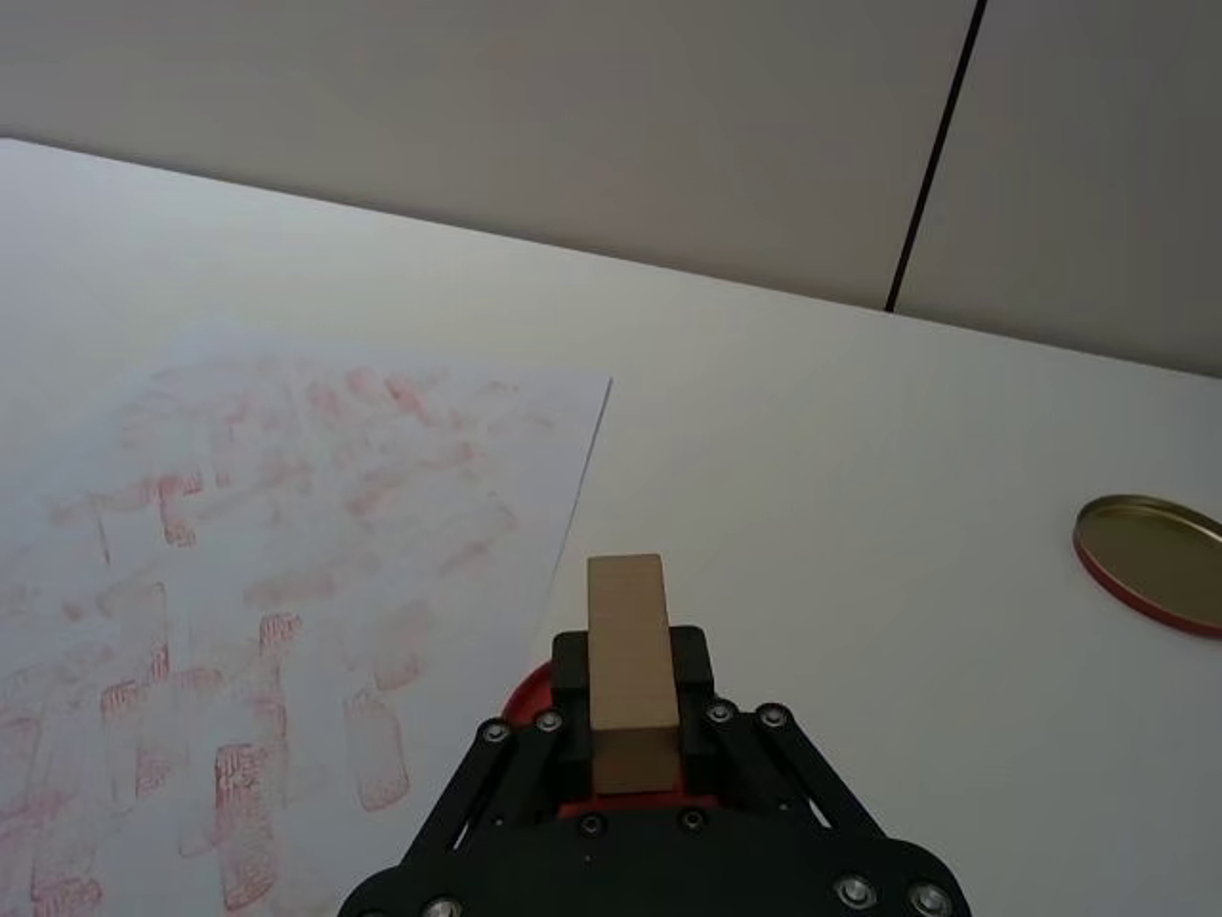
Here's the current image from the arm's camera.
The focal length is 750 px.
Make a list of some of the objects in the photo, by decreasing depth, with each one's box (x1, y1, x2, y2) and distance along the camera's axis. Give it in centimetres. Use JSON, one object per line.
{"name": "red metal jar lid", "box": [1073, 495, 1222, 638], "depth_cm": 27.2}
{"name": "white paper sheet", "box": [0, 334, 609, 917], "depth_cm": 24.0}

